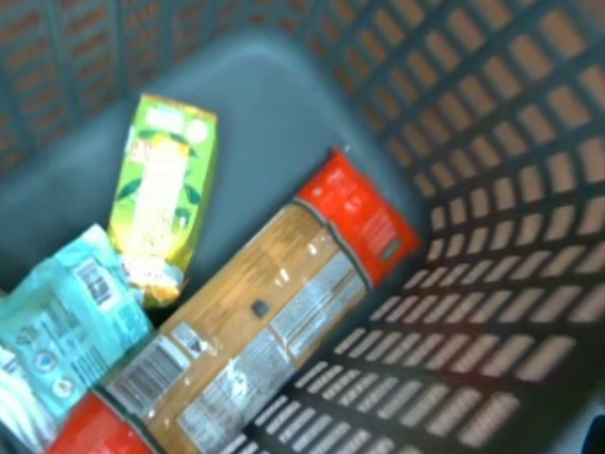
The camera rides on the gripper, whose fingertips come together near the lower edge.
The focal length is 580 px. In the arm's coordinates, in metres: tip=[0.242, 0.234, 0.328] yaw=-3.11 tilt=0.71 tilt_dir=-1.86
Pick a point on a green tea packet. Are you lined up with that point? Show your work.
Green tea packet: at (68, 321)
Spot straight below the gripper: (145, 389)
Gap right in the image: about -0.046 m
Gap up in the image: about 0.038 m
Image right, in the arm's axes = (cos(yaw), sin(yaw)) = (cos(-3.11), sin(-3.11)) = (-1.000, -0.032)
Image up, in the arm's axes = (-sin(yaw), cos(yaw)) = (0.032, -1.000)
Move = gap right * image right + gap up * image up = -0.046 * (-1.000, -0.032) + 0.038 * (0.032, -1.000) = (0.047, -0.037) m
New position = tip + move = (0.242, 0.234) + (0.047, -0.037) = (0.289, 0.197) m
Distance to move = sqrt(0.047^2 + (-0.037)^2) = 0.060 m
Lined up (within 0.02 m)? 0.060 >= 0.02, so no
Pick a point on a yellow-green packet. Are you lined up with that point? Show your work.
Yellow-green packet: at (169, 145)
Spot straight below the gripper: (145, 389)
Gap right in the image: about 0.008 m
Gap up in the image: about 0.157 m
Image right, in the arm's axes = (cos(yaw), sin(yaw)) = (cos(-3.11), sin(-3.11)) = (-1.000, -0.032)
Image up, in the arm's axes = (-sin(yaw), cos(yaw)) = (0.032, -1.000)
Move = gap right * image right + gap up * image up = 0.008 * (-1.000, -0.032) + 0.157 * (0.032, -1.000) = (-0.003, -0.157) m
New position = tip + move = (0.242, 0.234) + (-0.003, -0.157) = (0.239, 0.077) m
Distance to move = sqrt((-0.003)^2 + (-0.157)^2) = 0.157 m
Lined up (within 0.02 m)? 0.157 >= 0.02, so no
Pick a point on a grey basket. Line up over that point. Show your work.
Grey basket: at (554, 70)
Spot straight below the gripper: (145, 389)
Gap right in the image: about 0.200 m
Gap up in the image: about 0.172 m
Image right, in the arm's axes = (cos(yaw), sin(yaw)) = (cos(-3.11), sin(-3.11)) = (-1.000, -0.032)
Image up, in the arm's axes = (-sin(yaw), cos(yaw)) = (0.032, -1.000)
Move = gap right * image right + gap up * image up = 0.200 * (-1.000, -0.032) + 0.172 * (0.032, -1.000) = (-0.194, -0.178) m
New position = tip + move = (0.242, 0.234) + (-0.194, -0.178) = (0.048, 0.056) m
Distance to move = sqrt((-0.194)^2 + (-0.178)^2) = 0.263 m
Lined up before the move (within 0.02 m)? 0.263 >= 0.02, so no
